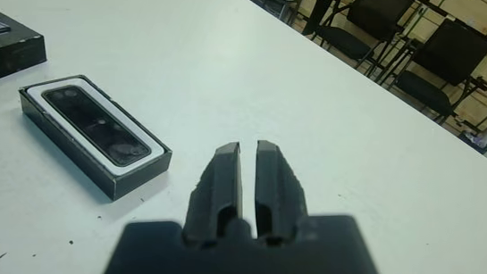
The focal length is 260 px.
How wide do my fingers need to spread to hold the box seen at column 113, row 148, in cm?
A grasp on the box seen at column 113, row 148 requires a jaw opening of about 5.3 centimetres.

